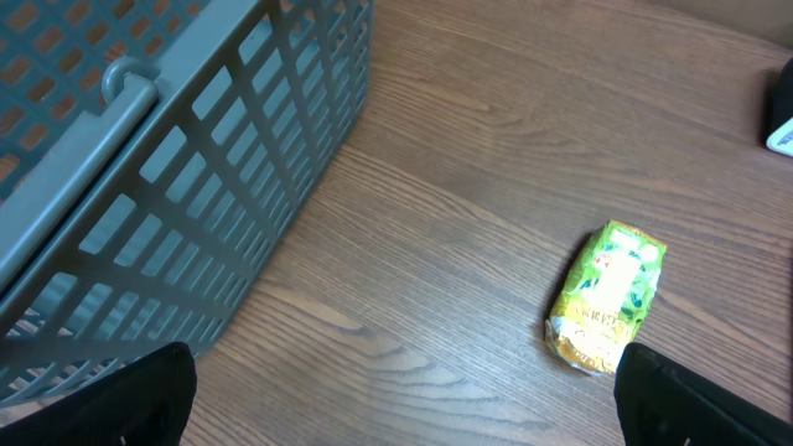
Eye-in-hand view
Q1. Tell me whether the basket @ (146, 214) is left or right of the end effector.
A1. Left.

Q2. What is the depth gap between the gripper fingertips and the basket @ (146, 214), along the approach direction only, in cm?
A2. About 9.2 centimeters, forward only.

